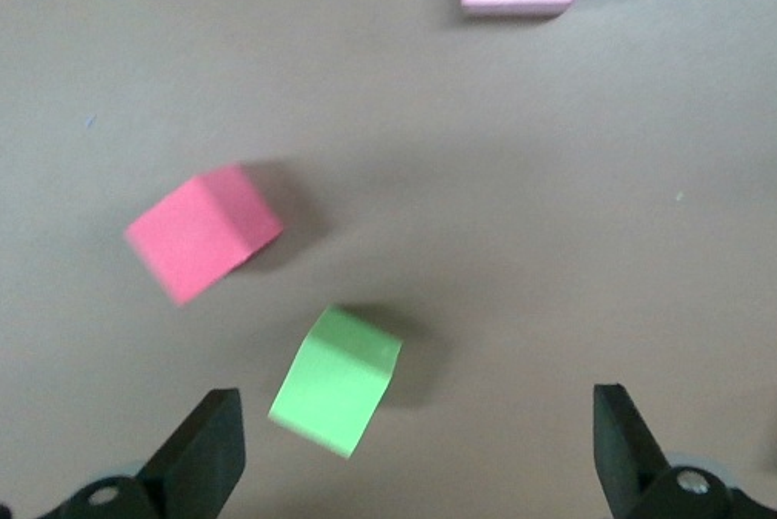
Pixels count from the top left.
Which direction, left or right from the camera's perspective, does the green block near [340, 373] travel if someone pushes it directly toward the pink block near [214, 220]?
left
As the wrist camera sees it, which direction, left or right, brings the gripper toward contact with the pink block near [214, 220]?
left
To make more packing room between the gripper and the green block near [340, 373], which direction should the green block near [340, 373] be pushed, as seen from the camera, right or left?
left
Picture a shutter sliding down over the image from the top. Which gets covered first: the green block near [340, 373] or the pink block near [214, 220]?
the pink block
